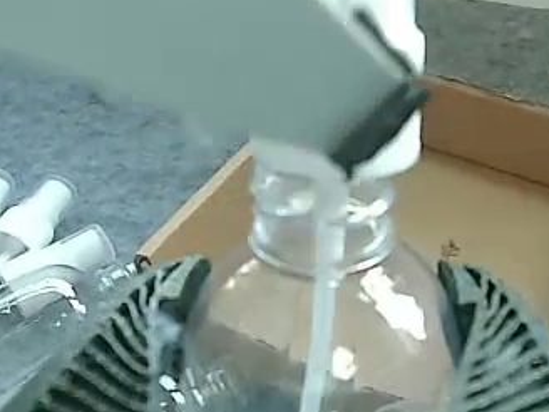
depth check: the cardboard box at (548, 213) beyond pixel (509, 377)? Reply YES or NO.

YES.

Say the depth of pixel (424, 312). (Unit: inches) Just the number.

4.2

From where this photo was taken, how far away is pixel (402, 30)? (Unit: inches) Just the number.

3.5

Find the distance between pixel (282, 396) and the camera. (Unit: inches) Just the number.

4.2

